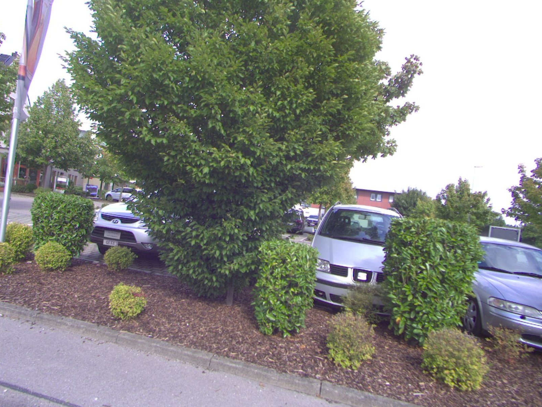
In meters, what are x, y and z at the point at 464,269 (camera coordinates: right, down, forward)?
(2.03, 0.67, 3.62)

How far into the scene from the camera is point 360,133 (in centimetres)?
383

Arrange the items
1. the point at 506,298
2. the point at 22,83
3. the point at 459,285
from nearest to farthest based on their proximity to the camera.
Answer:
the point at 459,285
the point at 506,298
the point at 22,83

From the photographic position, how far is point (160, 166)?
3389 mm

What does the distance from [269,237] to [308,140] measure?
3.81ft

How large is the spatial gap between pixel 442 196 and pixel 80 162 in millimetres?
36721

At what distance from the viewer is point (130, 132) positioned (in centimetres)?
298

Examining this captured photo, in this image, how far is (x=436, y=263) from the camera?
3700 millimetres

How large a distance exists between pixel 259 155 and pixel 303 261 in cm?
112

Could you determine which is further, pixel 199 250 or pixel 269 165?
pixel 199 250

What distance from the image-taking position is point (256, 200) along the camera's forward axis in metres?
3.44

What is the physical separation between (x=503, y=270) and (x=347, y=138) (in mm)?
3399

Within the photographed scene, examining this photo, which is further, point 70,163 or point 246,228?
point 70,163

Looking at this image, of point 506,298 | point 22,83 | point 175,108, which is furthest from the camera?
point 22,83

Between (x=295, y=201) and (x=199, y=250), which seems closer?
(x=199, y=250)

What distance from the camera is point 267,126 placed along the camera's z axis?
2966mm

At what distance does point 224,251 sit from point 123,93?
5.69 ft

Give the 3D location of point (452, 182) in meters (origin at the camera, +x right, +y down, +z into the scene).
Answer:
(19.33, -2.15, 37.03)

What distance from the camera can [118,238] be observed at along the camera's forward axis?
618cm

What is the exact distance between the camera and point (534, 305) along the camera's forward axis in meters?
4.23

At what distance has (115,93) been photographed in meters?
2.83

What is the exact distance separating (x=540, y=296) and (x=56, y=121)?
29.9 m

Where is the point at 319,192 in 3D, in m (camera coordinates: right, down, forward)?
(0.59, -0.13, 4.16)
